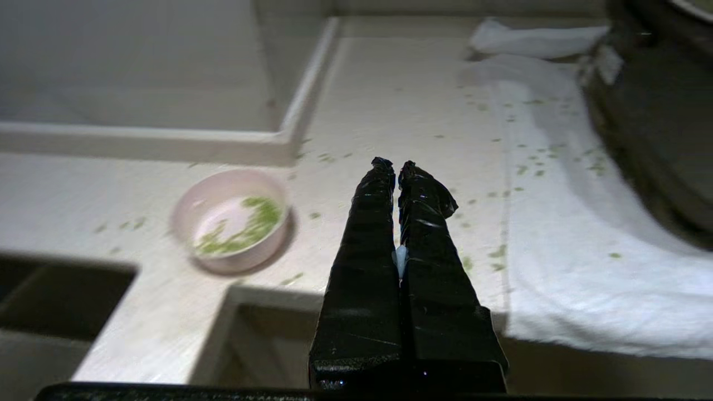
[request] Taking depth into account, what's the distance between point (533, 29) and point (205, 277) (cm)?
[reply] 69.9 cm
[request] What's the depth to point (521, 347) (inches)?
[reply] 14.3 in
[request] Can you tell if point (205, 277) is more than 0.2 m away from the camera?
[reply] yes
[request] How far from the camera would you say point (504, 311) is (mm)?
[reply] 332 mm
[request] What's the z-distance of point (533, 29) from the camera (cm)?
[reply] 68.4 cm
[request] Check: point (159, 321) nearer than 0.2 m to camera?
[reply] no
